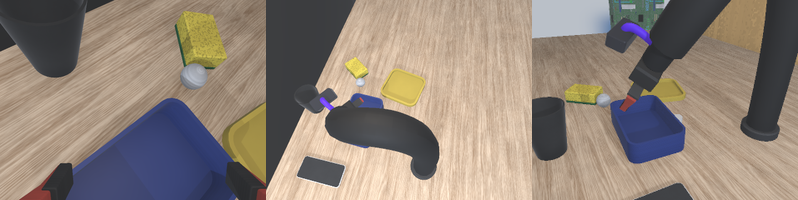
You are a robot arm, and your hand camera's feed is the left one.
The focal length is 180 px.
Q1. Does the cup at pixel x=47, y=39 appear on the right-hand side relative to the gripper?
(A) No
(B) Yes
A1. (A) No

Q2. Should you shift left or right to be lined up with the sponge at pixel x=199, y=40?
(A) left
(B) right
A2. (B) right

Q3. Tell me how to nudge the arm so it's aiming right at the ball at pixel x=194, y=76.
(A) right 77 millimetres / up 48 millimetres
(B) left 77 millimetres / up 48 millimetres
(C) left 77 millimetres / down 48 millimetres
(D) right 77 millimetres / down 48 millimetres
A3. (A) right 77 millimetres / up 48 millimetres

Q4. Based on the hand-eye camera, up or down to aim at the sponge at pixel x=199, y=40?
(A) up
(B) down
A4. (A) up

Q5. Give me the depth of the sponge at pixel x=199, y=40.
(A) 198 millimetres
(B) 287 millimetres
A5. (B) 287 millimetres

Q6. Would the hand remain short of the ball at pixel x=194, y=76 following a 300 millimetres forward move along its axis?
(A) Yes
(B) No
A6. (B) No

